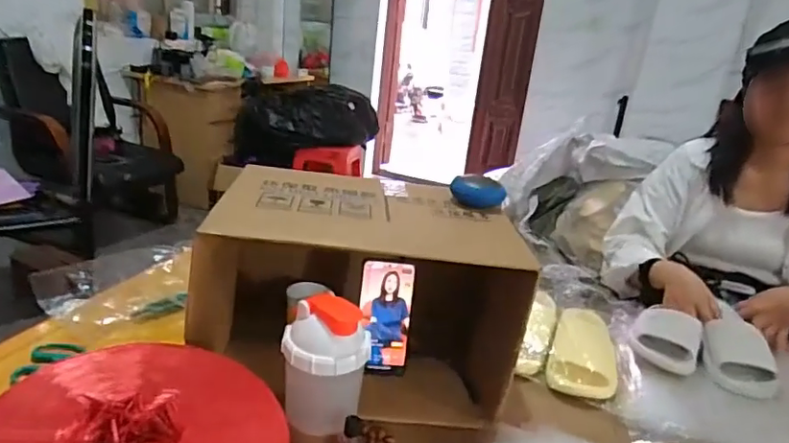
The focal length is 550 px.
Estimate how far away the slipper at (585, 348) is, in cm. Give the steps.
Opposite edges: (582, 308), (582, 397)
Actual size across the view ~ 14.4 cm
Size in the image = 397 - 308 = 89 px
Depth = focal length * actual size / size in the image = 550 * 14.4 / 89 = 89.0 cm
